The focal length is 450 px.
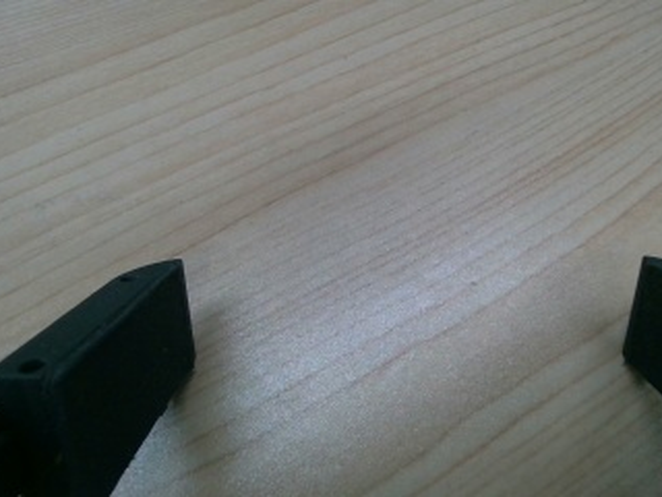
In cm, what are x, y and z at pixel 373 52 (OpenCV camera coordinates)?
(1.5, -7.0, 16.0)

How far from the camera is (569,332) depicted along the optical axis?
0.370 feet

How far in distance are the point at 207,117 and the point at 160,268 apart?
7.8 cm

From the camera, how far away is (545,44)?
159 mm

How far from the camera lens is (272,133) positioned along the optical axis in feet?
0.476

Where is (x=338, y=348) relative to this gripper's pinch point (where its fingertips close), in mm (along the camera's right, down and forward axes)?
(-15, 18, 3)

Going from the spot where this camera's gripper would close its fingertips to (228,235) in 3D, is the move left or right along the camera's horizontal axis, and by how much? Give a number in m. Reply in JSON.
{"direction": "left", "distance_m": 0.046}

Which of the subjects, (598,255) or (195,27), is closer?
(598,255)

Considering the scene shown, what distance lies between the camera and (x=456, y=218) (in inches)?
5.09

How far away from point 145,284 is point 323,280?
0.173 feet

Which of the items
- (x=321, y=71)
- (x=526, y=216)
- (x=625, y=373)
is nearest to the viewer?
(x=625, y=373)

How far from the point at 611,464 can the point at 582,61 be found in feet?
0.434

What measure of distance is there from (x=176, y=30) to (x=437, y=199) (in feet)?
0.376

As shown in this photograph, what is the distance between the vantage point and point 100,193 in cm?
13.8

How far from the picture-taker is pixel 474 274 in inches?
4.79

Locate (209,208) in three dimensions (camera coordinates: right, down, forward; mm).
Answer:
(-35, -12, 135)

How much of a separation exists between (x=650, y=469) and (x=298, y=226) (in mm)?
106

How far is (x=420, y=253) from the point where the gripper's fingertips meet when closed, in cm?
1.6

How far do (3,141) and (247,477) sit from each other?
128 millimetres

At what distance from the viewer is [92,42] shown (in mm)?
165

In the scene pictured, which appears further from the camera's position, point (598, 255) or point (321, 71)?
point (321, 71)

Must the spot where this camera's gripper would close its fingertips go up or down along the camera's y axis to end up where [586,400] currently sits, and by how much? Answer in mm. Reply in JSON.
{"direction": "down", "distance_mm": 30}

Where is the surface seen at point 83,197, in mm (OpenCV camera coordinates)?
(-73, -15, 138)

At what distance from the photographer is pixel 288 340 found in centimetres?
11.7

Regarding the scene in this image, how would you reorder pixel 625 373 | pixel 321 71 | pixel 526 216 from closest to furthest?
pixel 625 373 < pixel 526 216 < pixel 321 71

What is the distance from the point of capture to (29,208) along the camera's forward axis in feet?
0.449
